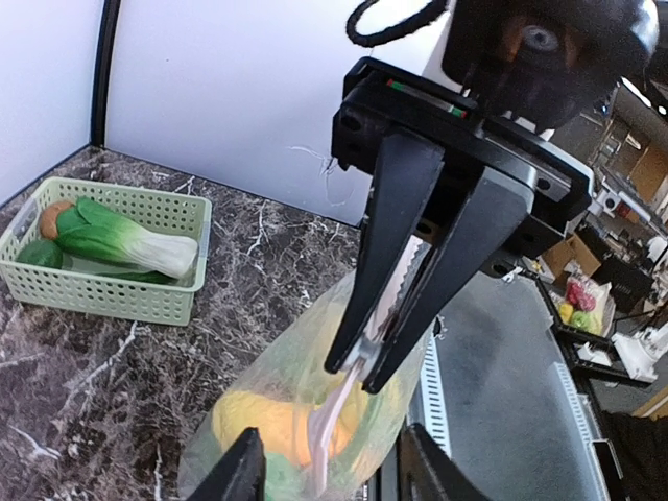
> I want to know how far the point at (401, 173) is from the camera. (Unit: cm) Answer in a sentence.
The distance between the lens and the point at (401, 173) is 10.6 centimeters.
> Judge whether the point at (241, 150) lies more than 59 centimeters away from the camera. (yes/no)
yes
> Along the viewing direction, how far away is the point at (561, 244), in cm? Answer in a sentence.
The distance between the lens and the point at (561, 244) is 286.5 centimeters.
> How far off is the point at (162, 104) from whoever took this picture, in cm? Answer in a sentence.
Seen from the camera, the point at (162, 104) lies at a depth of 72.9 centimeters.
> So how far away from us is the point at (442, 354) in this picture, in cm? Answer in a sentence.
Along the camera's viewing axis, the point at (442, 354) is 57.3 centimeters out.
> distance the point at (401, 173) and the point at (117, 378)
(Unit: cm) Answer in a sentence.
The vector from the point at (401, 173) to the point at (117, 378) has a length of 40.9 centimeters.
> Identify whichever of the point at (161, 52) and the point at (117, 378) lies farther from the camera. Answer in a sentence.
Between the point at (117, 378) and the point at (161, 52), the one that lies farther from the camera is the point at (161, 52).
